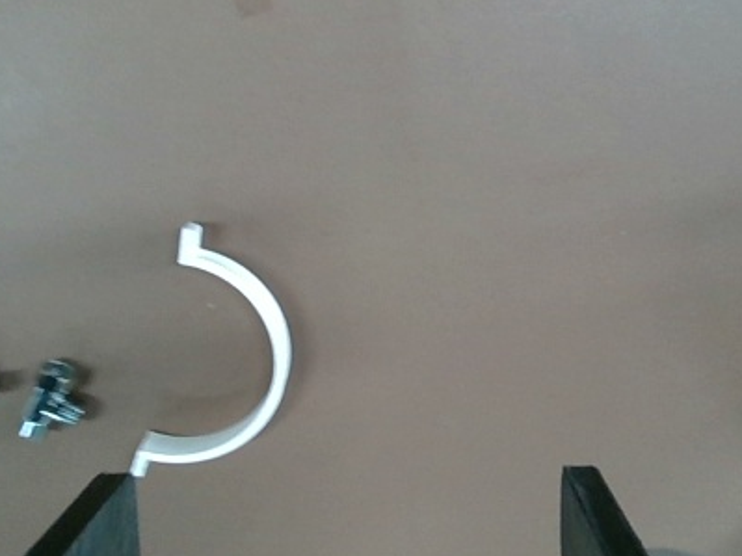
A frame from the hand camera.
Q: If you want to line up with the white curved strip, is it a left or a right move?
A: Left
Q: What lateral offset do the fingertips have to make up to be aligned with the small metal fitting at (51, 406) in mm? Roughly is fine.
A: Left 244 millimetres
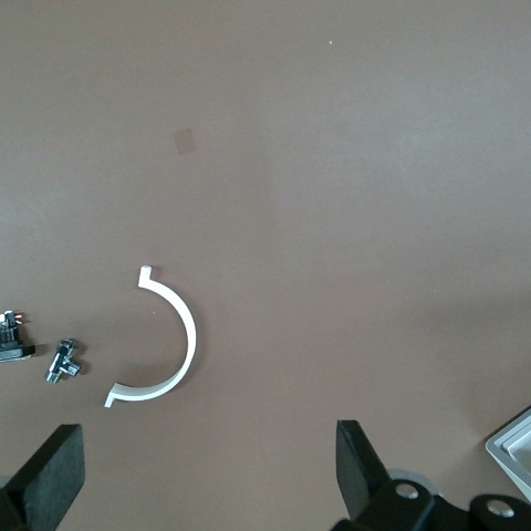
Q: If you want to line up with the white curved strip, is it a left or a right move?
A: Left
